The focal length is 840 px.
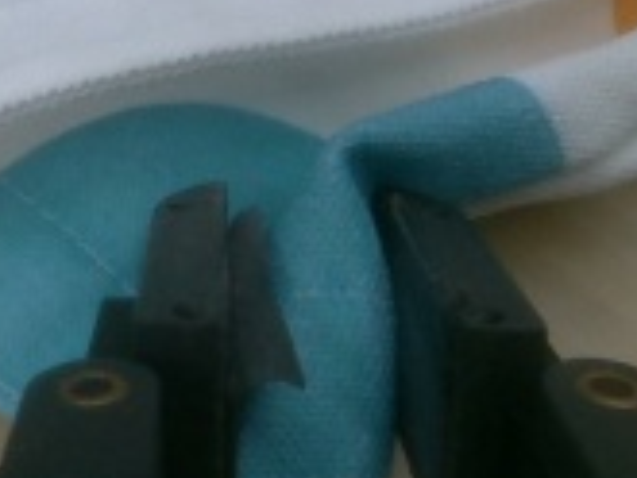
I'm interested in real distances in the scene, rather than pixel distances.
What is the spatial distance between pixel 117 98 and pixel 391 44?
0.127ft

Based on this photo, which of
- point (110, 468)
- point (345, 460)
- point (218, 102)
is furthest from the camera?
point (218, 102)

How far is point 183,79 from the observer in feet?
0.369

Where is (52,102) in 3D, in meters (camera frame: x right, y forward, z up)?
(-0.034, 0.102, 0.017)

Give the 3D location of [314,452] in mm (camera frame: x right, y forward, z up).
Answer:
(-1, 84, -21)

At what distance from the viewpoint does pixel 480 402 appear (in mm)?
75

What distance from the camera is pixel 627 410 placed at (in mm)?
69

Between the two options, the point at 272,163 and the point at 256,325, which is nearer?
the point at 256,325

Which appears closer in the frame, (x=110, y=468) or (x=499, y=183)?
(x=110, y=468)

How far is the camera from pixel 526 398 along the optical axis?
0.075m

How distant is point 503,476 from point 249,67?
0.064 metres

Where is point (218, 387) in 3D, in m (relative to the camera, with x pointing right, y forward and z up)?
(-0.009, 0.074, -0.013)

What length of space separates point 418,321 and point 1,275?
5.1cm

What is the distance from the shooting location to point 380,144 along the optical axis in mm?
96

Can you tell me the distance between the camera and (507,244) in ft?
0.431

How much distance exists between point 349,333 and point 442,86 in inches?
1.91

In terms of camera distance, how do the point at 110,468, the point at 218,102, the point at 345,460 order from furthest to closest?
the point at 218,102 → the point at 345,460 → the point at 110,468

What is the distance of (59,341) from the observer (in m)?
0.095

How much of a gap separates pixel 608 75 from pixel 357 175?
31mm

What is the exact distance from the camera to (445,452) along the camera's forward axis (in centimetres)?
7.6

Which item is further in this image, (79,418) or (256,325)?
(256,325)

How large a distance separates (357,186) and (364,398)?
0.077 ft

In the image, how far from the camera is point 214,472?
0.075 m
